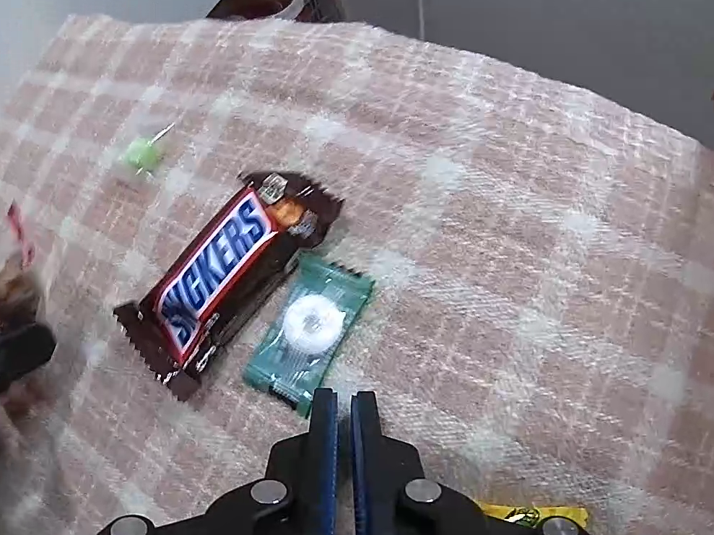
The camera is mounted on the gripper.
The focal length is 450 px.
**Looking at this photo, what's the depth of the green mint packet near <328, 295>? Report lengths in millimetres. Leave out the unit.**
137

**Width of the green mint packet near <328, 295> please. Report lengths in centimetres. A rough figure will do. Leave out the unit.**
2

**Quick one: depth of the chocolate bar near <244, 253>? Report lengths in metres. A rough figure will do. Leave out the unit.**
0.13

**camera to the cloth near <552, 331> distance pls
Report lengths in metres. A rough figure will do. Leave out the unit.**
0.12

